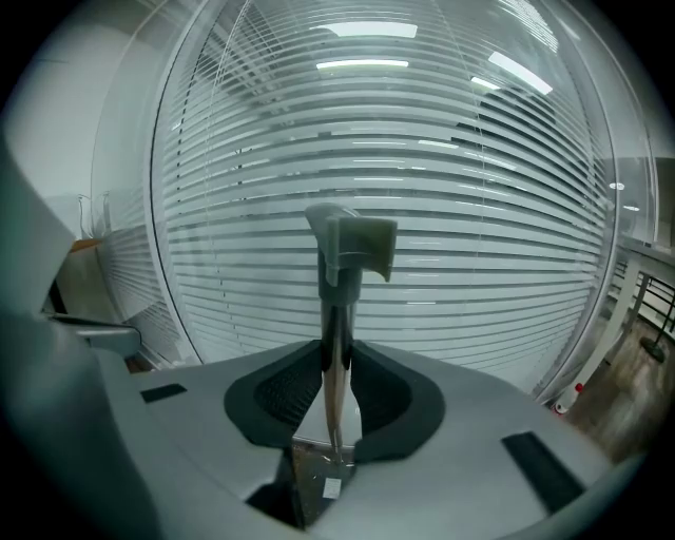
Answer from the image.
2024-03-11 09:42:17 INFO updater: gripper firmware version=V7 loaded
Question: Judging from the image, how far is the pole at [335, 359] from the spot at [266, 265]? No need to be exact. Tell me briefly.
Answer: About 19 cm apart.

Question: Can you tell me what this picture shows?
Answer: A fisheye view of an indoor space, with a pale device and an upright metal rod in front of a large glass panel with horizontal blinds and reflected ceiling lights.

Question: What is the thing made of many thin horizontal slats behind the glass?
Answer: It is a set of window blinds.

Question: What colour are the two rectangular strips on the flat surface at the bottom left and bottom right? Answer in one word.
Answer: Black

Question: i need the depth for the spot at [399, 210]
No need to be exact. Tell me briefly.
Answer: I'd estimate 18 cm.

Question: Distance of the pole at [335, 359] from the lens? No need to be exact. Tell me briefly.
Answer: Its depth is about 10 cm.

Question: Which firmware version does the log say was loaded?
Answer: Version V7

